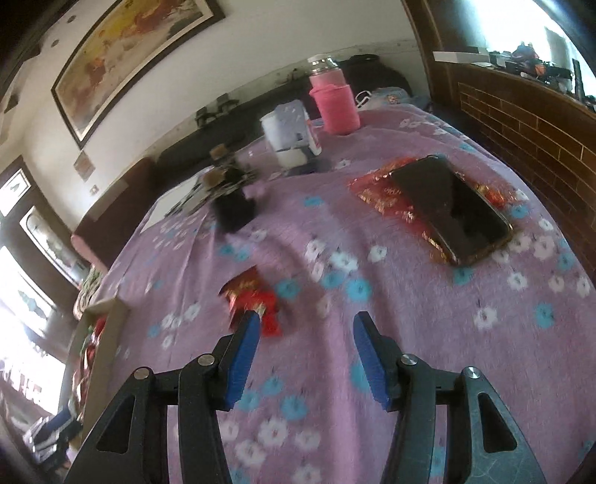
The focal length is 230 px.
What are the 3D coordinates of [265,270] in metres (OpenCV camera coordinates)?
(-0.042, 0.015, 0.247)

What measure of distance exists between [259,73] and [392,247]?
159.0 centimetres

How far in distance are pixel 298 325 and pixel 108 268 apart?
152.2 centimetres

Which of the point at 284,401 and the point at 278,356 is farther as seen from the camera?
the point at 278,356

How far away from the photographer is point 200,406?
5.1 cm

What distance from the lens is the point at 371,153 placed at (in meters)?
0.32

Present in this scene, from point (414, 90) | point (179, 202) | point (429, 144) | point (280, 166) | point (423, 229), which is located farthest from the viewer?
point (414, 90)

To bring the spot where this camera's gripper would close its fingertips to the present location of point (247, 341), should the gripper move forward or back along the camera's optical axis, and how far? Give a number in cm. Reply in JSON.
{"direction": "back", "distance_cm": 4.0}

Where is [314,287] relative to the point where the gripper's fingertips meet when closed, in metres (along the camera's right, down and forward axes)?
(0.009, -0.008, 0.077)

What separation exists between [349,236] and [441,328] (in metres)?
0.13

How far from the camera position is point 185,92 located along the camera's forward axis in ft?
3.89

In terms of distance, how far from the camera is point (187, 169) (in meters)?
1.40

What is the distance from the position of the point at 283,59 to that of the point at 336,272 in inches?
62.45

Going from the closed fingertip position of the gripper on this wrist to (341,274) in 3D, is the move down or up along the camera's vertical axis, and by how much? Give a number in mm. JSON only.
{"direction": "up", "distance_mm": 21}

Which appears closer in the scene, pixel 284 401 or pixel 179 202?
pixel 284 401

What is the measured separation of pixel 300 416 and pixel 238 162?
0.42 metres

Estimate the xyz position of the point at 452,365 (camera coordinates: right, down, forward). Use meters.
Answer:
(0.101, 0.074, 0.119)

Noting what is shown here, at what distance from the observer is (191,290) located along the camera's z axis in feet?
0.90

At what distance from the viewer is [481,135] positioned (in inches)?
26.73

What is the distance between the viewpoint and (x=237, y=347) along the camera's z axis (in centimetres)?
8.1

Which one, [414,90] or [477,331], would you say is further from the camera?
[414,90]

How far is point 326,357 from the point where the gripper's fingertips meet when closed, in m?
0.05

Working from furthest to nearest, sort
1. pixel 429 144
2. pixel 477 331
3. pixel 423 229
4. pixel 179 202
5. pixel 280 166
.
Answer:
pixel 179 202 > pixel 280 166 > pixel 429 144 > pixel 423 229 > pixel 477 331

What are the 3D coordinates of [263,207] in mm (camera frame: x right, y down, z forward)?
(-59, -71, 327)

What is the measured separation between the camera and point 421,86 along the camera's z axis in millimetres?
1048

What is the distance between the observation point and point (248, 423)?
14.2cm

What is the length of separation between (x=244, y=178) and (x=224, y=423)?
1.297 feet
